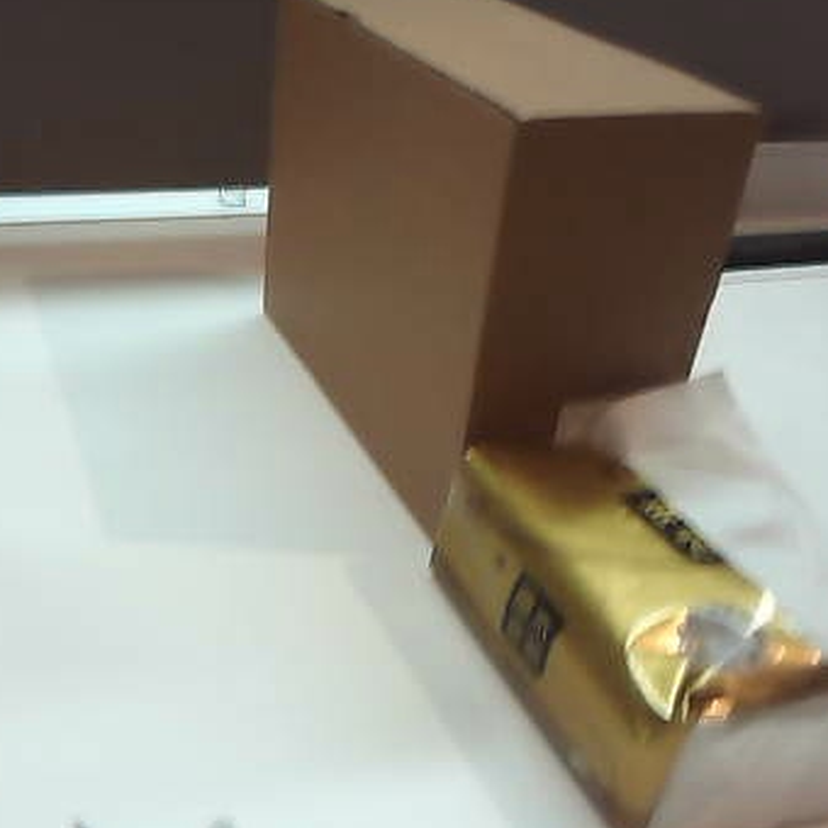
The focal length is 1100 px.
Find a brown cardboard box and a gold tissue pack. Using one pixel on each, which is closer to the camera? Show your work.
Brown cardboard box: at (505, 193), depth ~ 34.7 cm
Gold tissue pack: at (709, 729), depth ~ 28.7 cm
Depths: 28.7 < 34.7
Closer to the camera: gold tissue pack
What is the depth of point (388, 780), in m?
0.33
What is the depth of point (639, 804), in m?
0.30
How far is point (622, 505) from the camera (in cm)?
35.3
